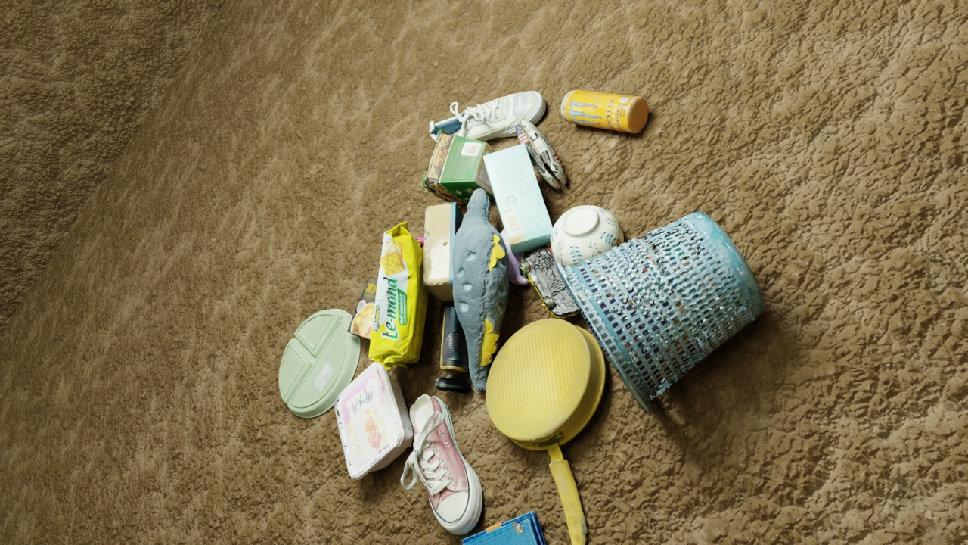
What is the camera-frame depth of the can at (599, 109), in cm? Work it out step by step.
Edge pixels: (560, 105), (648, 116)
Physical size across the line of sight ≈ 14.8 cm
Apparent size = √((648 - 560)² + (116 - 105)²) = 89 px
Focal length ≈ 690 px
Distance from the camera = focal length × physical size / apparent size = 690 × 14.8 / 89 = 114.7 cm
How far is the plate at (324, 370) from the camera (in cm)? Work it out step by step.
Edge pixels: (351, 314), (291, 411)
Physical size across the line of sight ≈ 23.1 cm
Apparent size = √((351 - 291)² + (411 - 314)²) = 114 px
Distance from the camera = focal length × physical size / apparent size = 690 × 23.1 / 114 = 139.8 cm
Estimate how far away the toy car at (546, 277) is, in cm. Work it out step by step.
Edge pixels: (533, 250), (565, 317)
Physical size across the line of sight ≈ 11.6 cm
Apparent size = √((565 - 533)² + (317 - 250)²) = 74 px
Distance from the camera = focal length × physical size / apparent size = 690 × 11.6 / 74 = 108.2 cm
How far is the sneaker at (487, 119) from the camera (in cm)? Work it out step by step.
Edge pixels: (429, 126), (546, 109)
Physical size across the line of sight ≈ 22.6 cm
Apparent size = √((546 - 429)² + (126 - 109)²) = 118 px
Distance from the camera = focal length × physical size / apparent size = 690 × 22.6 / 118 = 132.2 cm
